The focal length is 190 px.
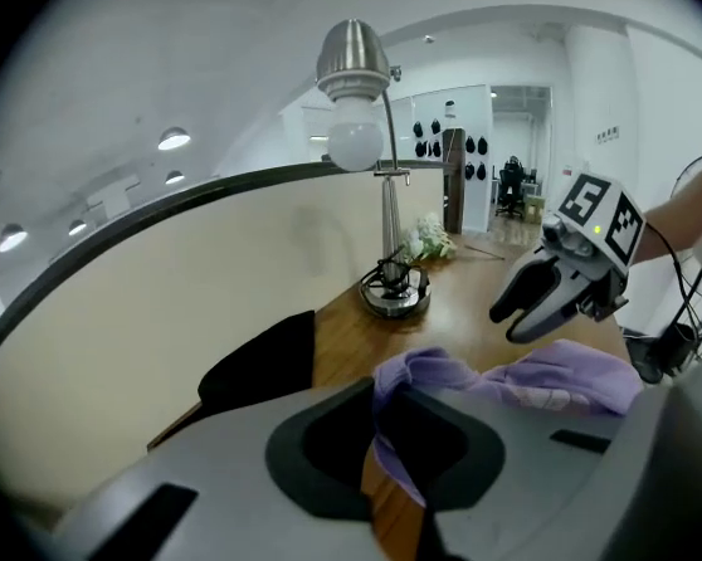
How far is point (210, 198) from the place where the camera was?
218 millimetres

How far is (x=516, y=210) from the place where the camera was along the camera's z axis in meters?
3.154

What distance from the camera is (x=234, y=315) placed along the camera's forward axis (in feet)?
0.888

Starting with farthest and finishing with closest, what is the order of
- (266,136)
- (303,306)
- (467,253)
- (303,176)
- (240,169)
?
(240,169) → (266,136) → (467,253) → (303,306) → (303,176)

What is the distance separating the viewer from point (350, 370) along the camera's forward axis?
0.863 ft

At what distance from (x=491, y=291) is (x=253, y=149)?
4.133 m

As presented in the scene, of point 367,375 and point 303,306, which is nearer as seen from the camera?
point 367,375

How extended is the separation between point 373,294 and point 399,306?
0.059 metres

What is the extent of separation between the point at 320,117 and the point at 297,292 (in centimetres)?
388.2

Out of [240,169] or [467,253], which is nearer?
[467,253]

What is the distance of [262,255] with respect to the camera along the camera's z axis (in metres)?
0.288

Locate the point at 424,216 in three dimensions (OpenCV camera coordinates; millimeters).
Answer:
(209, -186, 508)

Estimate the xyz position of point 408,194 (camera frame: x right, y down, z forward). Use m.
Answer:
(0.176, -0.276, 0.554)

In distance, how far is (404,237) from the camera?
0.516m

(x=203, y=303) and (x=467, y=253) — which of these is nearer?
(x=203, y=303)

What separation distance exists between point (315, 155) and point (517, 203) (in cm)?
427.2

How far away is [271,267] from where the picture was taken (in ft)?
0.990

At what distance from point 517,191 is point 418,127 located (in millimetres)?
2530

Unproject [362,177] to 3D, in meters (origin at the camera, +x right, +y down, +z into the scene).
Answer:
(0.023, -0.235, 0.404)

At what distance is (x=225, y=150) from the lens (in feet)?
10.399

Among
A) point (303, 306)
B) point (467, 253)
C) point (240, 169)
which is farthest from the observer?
point (240, 169)

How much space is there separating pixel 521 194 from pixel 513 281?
473.6 centimetres

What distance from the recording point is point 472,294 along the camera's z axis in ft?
1.151
